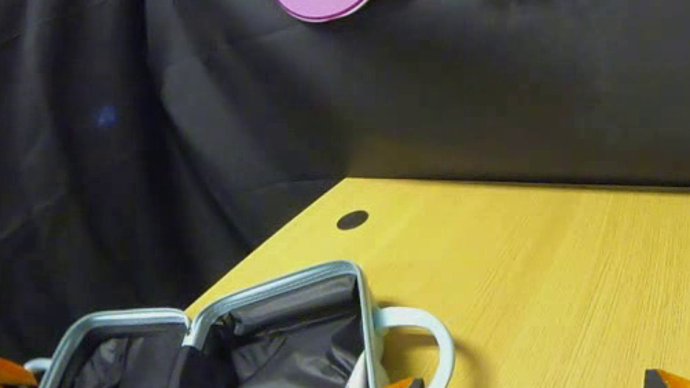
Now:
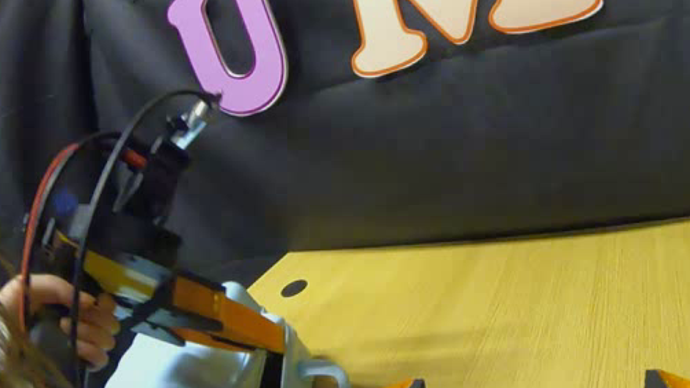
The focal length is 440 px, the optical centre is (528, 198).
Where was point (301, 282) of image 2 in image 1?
[362, 214]
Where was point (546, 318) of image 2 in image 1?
[664, 285]
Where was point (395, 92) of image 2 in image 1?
[511, 8]
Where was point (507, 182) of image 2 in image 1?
[626, 125]
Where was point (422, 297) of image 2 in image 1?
[512, 246]
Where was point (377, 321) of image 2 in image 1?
[456, 268]
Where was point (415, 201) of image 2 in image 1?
[513, 135]
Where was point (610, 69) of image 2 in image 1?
out of view
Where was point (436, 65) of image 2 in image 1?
out of view
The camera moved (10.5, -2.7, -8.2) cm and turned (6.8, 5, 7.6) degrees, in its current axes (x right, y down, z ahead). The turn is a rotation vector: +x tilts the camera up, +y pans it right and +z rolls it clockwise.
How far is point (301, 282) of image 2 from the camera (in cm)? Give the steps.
Same point in image 1: (362, 214)
Lens distortion: too large to triangulate
Depth ~ 76.3 cm
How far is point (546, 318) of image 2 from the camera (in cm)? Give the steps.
Same point in image 1: (664, 285)
Lens distortion: too large to triangulate
Depth ~ 54.2 cm
